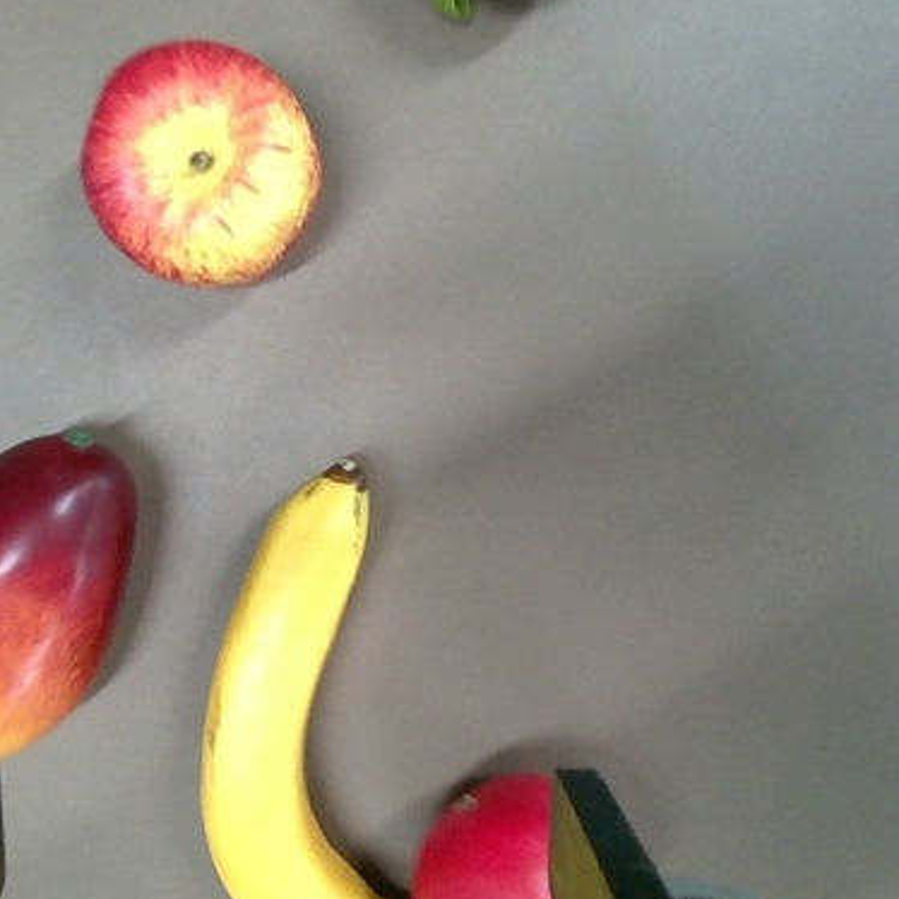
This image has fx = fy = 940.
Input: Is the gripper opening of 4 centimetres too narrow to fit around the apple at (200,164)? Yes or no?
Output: yes
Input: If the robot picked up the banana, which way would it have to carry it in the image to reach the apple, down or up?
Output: up
